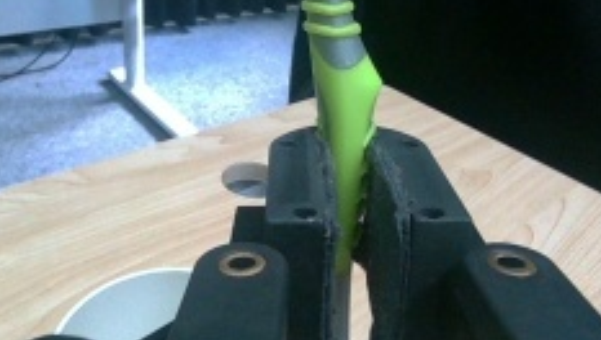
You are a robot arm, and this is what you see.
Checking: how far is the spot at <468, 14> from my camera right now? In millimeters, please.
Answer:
around 1451 mm
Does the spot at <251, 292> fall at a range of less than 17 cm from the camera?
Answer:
yes
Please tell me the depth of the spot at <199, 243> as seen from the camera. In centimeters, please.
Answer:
around 37.3 cm
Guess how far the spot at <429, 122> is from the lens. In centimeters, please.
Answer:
around 57.9 cm
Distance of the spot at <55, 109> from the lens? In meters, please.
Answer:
around 1.728 m
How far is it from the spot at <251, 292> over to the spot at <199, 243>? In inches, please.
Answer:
around 12.4 in
